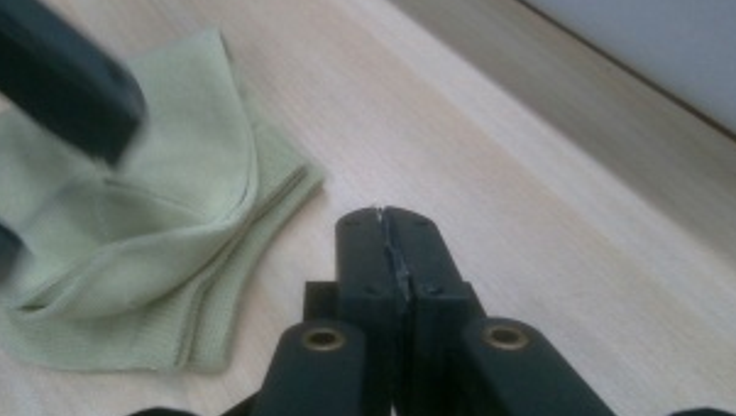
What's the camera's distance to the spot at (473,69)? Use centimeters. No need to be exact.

About 18 centimeters

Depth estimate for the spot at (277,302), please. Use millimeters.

About 145 millimeters

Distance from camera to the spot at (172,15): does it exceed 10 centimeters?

Yes

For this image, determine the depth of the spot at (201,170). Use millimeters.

About 156 millimeters

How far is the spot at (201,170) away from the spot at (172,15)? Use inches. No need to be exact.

About 3 inches

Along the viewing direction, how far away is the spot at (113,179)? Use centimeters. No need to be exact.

About 15 centimeters

